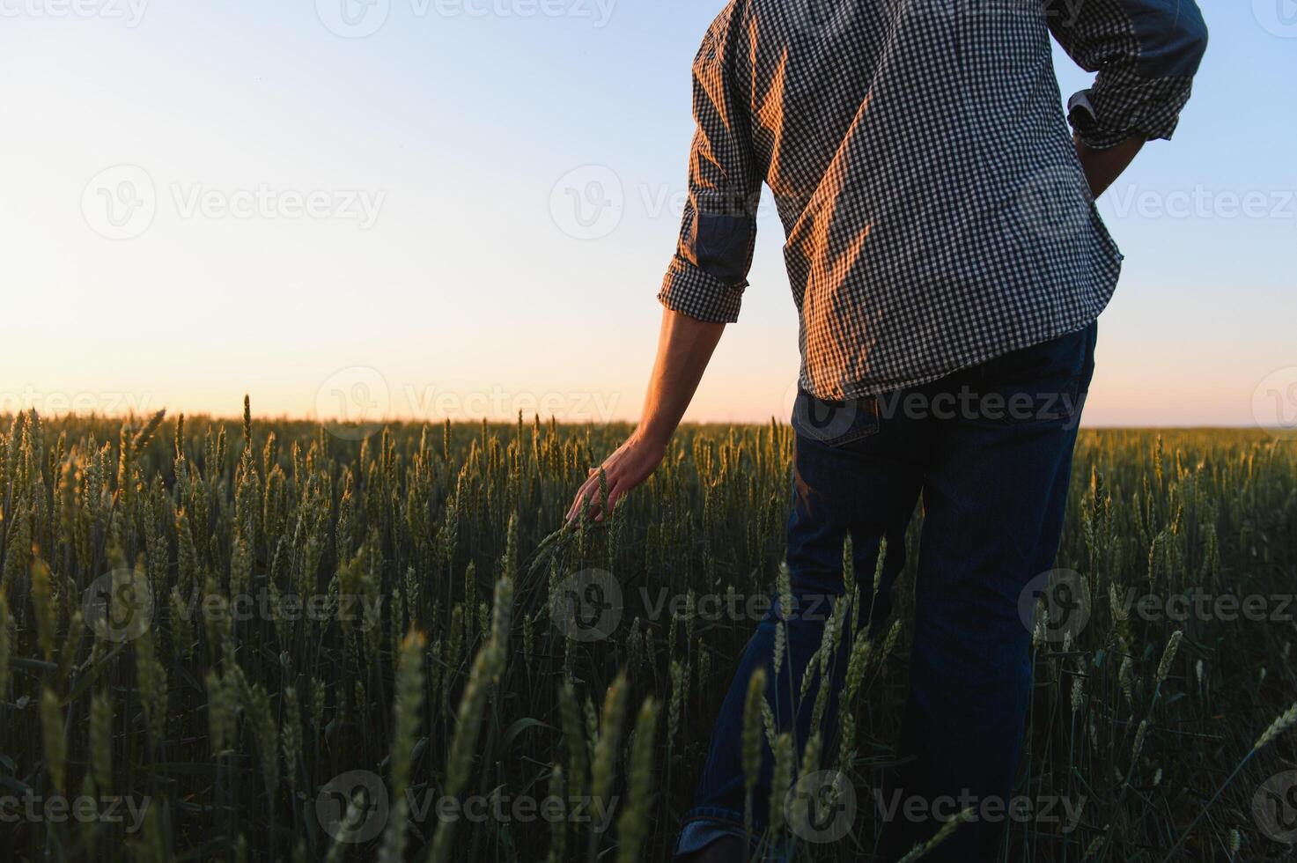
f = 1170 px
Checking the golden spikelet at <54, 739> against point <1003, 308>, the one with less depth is the golden spikelet at <54, 739>.
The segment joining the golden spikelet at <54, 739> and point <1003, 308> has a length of 1078 millimeters.
